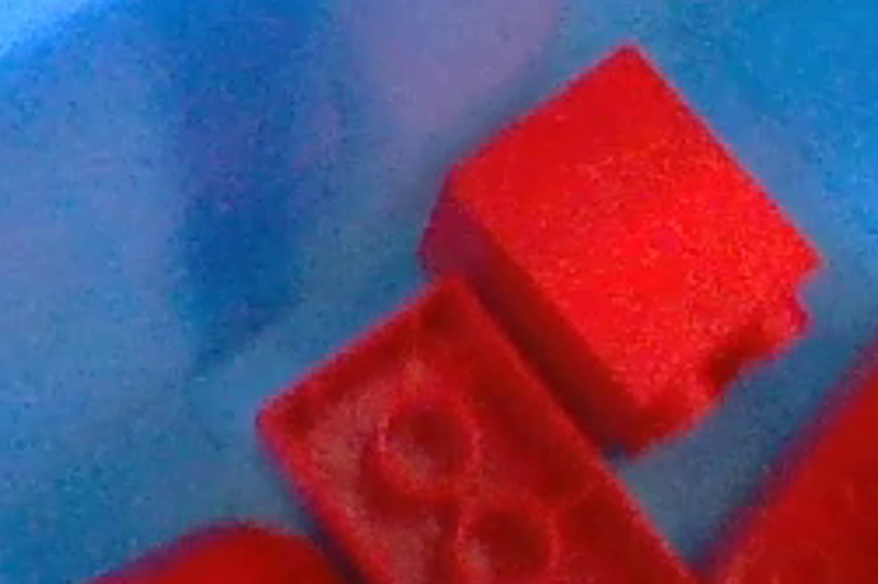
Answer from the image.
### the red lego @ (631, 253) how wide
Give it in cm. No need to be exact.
Roughly 4 centimeters.

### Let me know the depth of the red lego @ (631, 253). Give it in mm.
Approximately 170 millimeters.

